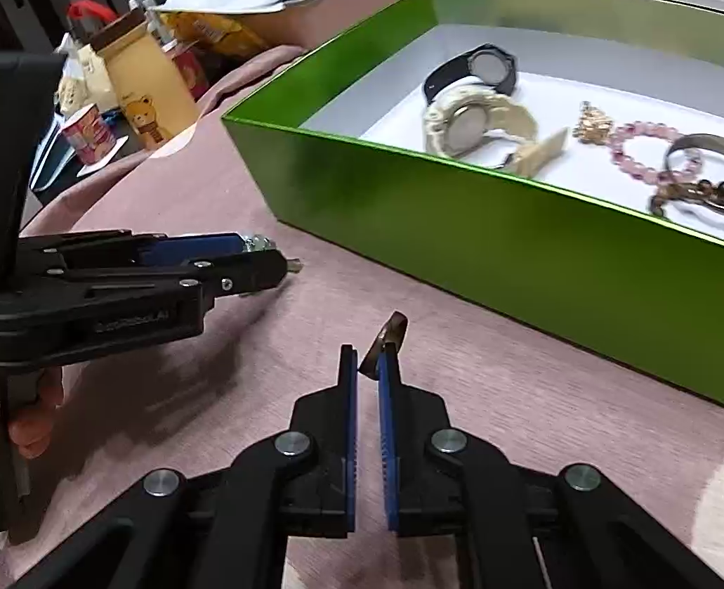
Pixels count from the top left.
1. From this vantage point, how far off is the point at <352, 105> (meters)? Use a full sentence.
The estimated depth of the point at <352, 105> from the camera is 0.261 m.
2. What is the Euclidean distance between the point at <652, 220> and the point at <352, 105> (meters)? Use a full sentence.
The real-world distance between the point at <652, 220> and the point at <352, 105> is approximately 0.218 m.
3. Find the depth of the point at <689, 318>. [meters] Use a full sentence.
From the lens, the point at <689, 318> is about 0.101 m away.
4. Not the pixel distance, the real one: how far is the point at <689, 318> from the point at <161, 56> (meters)? Use a full sentence.
Taking depth into account, the point at <689, 318> and the point at <161, 56> are 0.444 m apart.
5. Can you tell if the point at <652, 220> is more than 0.04 m away from the camera?
Yes.
6. Which is the closer of the two, the point at <405, 41> or the point at <29, 67>? Use a full sentence.
Comparing the point at <405, 41> with the point at <29, 67>, the nearer to the camera is the point at <29, 67>.
7. How far are the point at <405, 41> and the point at <29, 67> from each other (meters)? Reply in plain English.
Straight-line distance, the point at <405, 41> to the point at <29, 67>: 0.254 m.
